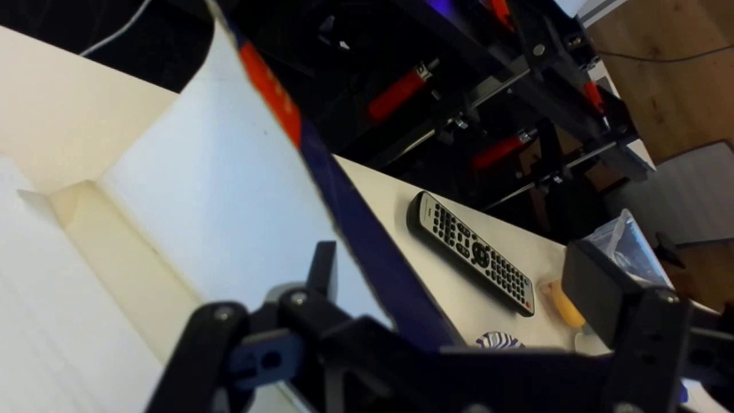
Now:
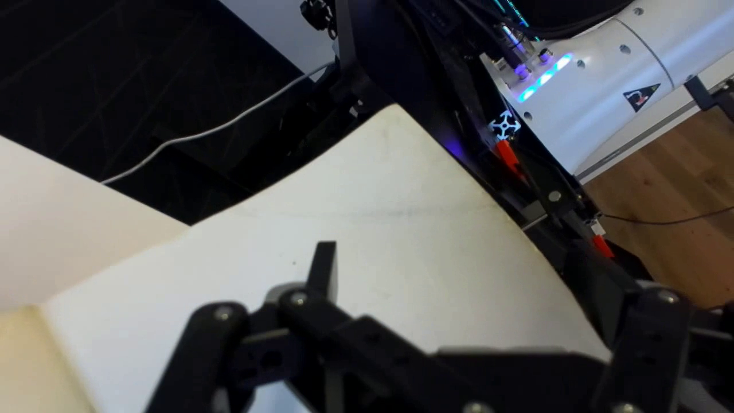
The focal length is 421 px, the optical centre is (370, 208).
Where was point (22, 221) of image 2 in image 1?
[54, 108]
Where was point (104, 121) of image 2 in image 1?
out of view
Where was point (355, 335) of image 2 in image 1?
on the gripper
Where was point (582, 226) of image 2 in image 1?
[576, 73]
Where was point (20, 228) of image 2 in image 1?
[54, 115]
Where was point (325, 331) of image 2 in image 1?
on the gripper
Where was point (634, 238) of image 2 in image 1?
[651, 73]
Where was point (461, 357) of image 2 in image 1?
on the gripper
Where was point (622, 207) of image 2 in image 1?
[644, 40]
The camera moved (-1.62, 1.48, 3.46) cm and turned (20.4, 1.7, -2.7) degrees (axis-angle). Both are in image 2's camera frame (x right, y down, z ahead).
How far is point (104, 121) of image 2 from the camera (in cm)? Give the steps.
Match in image 1: out of view, so can't triangulate
Depth ~ 124.5 cm
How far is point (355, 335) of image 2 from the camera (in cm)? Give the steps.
Match in image 1: it moves with the camera, so can't triangulate
Depth ~ 9.1 cm
